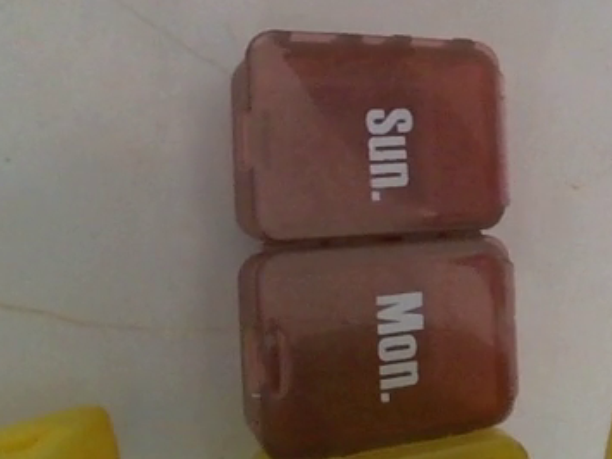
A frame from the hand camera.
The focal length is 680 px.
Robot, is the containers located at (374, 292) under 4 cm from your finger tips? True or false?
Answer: true
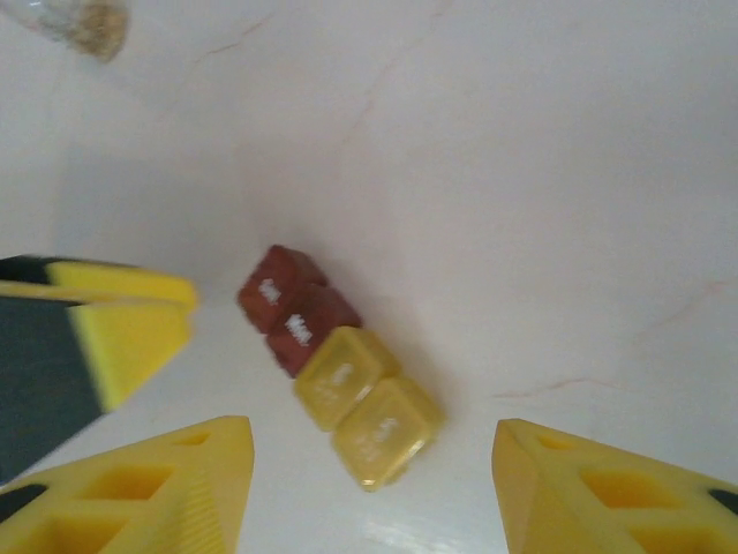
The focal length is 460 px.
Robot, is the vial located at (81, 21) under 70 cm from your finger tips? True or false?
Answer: true
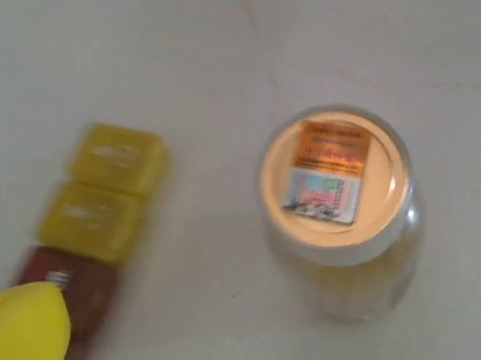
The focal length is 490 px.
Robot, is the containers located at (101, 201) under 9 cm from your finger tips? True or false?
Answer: false
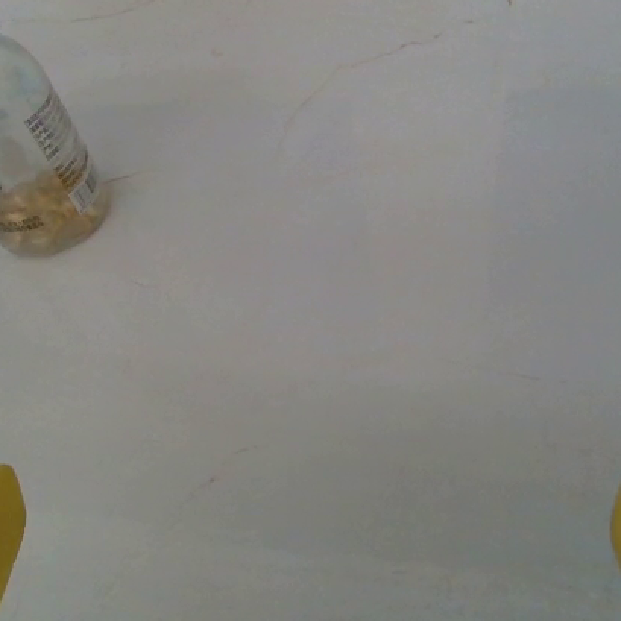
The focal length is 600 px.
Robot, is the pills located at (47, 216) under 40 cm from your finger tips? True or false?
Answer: true
